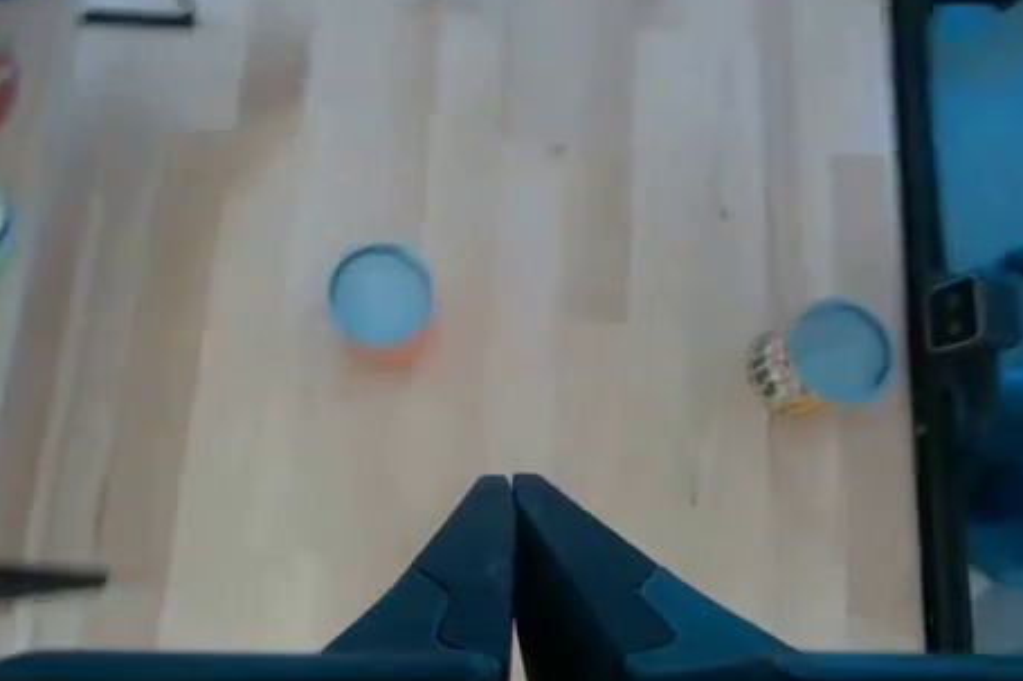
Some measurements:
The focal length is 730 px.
### How wide is the orange-red can where the fingers would close on it? Round it.
6 centimetres

### What distance separates the orange-red can from the camera? Round it.
44 centimetres

